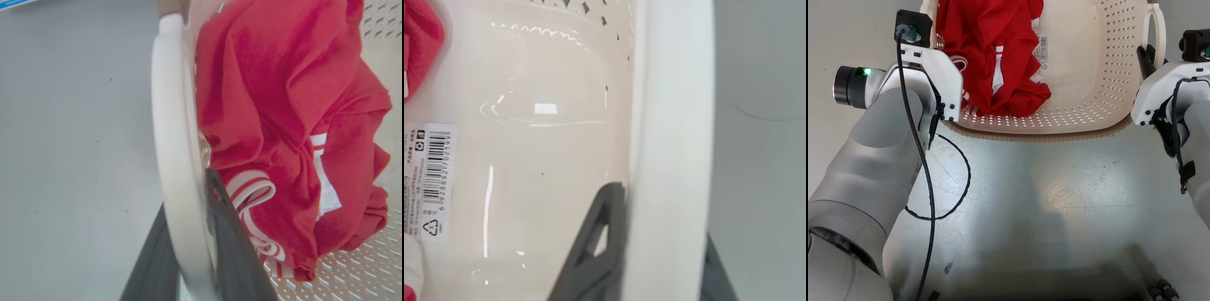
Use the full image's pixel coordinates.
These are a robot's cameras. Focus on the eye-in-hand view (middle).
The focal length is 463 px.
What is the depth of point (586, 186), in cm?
21.6
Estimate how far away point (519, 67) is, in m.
0.225
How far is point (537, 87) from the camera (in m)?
0.225
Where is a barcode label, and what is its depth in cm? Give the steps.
Pixel: (413, 182)
Endpoints: (405, 232), (413, 125)
Apparent span = sqrt((413 - 405)^2 + (232 - 125)^2) = 107 px
Physical span ≈ 5.1 cm
Depth = focal length * physical span / apparent span = 463 * 5.1 / 107 = 22.1 cm
